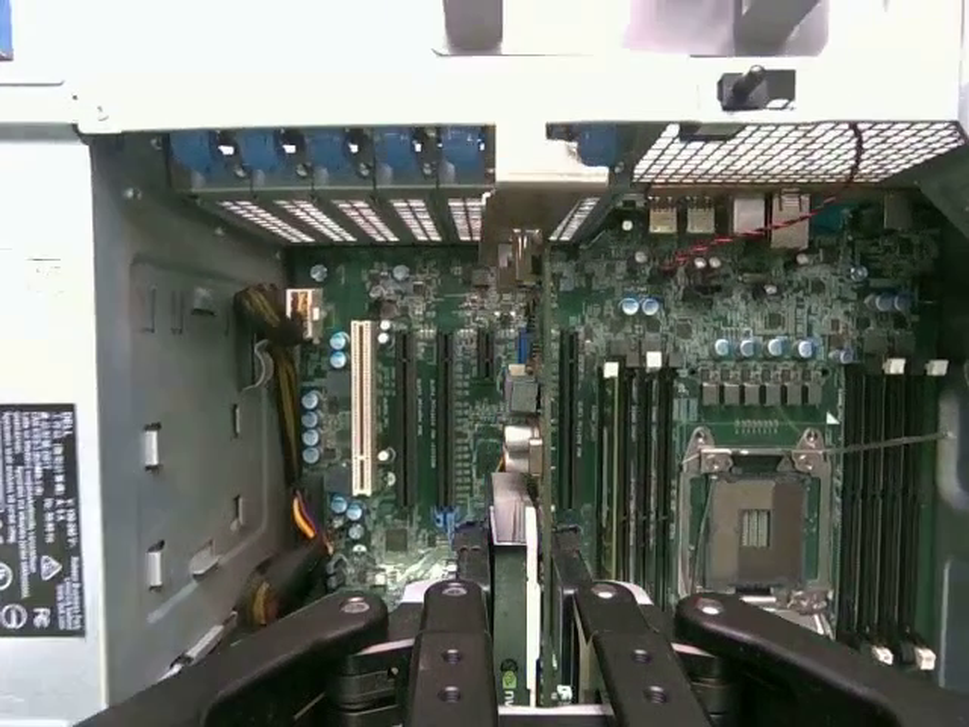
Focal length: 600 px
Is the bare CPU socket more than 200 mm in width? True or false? false
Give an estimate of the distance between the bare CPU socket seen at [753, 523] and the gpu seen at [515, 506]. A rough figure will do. approximately 205 mm
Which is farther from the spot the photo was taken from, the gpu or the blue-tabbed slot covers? the blue-tabbed slot covers
